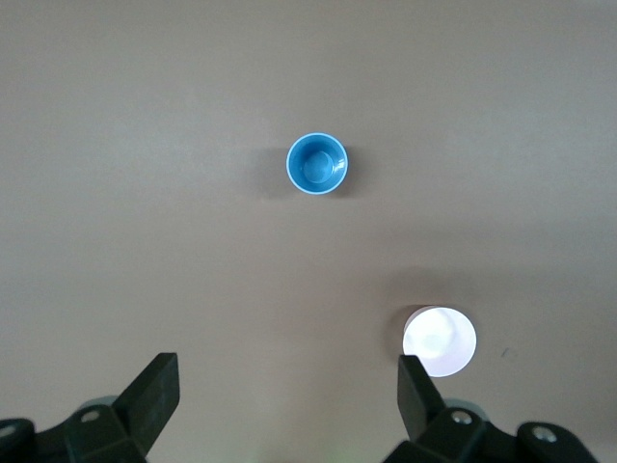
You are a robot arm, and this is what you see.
Need the closer of the point at (126, 418) and the point at (387, 114) to the camera.
The point at (126, 418)

Give me the range from the camera to the point at (51, 391).
~67.0 centimetres

depth from camera for the white cup near (440, 341)
~64.4 centimetres

Estimate depth: the point at (45, 346).
~65.9 centimetres

Can you tell how far the point at (481, 380) is from the camera?
~65.7 centimetres

Range to the point at (145, 82)?
~59.5 centimetres

What's the camera's distance to the point at (365, 312)?
~64.3 centimetres

